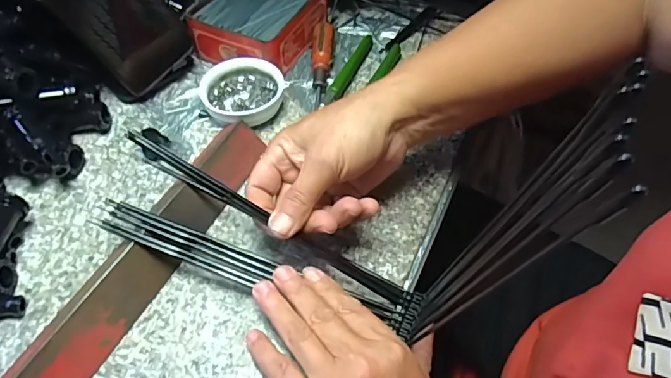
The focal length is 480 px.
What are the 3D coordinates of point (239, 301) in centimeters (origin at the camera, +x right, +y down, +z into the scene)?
(-6.6, 7.7, 33.1)

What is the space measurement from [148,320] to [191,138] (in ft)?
0.548

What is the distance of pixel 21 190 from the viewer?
392 millimetres

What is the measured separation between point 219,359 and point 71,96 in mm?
262

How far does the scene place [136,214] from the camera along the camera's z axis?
0.339 m

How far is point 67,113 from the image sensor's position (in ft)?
1.336

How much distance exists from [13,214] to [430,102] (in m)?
0.308

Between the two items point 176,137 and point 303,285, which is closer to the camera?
point 303,285

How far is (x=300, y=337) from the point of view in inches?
11.20

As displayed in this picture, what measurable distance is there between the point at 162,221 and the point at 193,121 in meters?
0.133

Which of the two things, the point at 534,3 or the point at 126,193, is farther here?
the point at 126,193

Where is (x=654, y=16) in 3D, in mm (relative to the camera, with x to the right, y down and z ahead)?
(209, -113, 315)

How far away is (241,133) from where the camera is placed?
1.313 feet

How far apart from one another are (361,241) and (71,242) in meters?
0.218

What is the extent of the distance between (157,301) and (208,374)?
0.066m

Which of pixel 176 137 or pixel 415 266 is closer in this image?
pixel 415 266

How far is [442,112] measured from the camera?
0.333m

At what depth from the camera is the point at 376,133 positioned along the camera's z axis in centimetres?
30.9

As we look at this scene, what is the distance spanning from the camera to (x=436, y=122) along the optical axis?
1.107 feet

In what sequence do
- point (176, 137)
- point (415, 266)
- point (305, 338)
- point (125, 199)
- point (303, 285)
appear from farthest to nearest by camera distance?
1. point (176, 137)
2. point (125, 199)
3. point (415, 266)
4. point (303, 285)
5. point (305, 338)

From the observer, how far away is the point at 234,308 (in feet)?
1.075

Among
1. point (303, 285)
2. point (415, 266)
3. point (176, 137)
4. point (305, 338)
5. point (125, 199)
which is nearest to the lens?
point (305, 338)

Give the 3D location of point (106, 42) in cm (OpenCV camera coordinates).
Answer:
(-42.5, -27.3, 89.1)
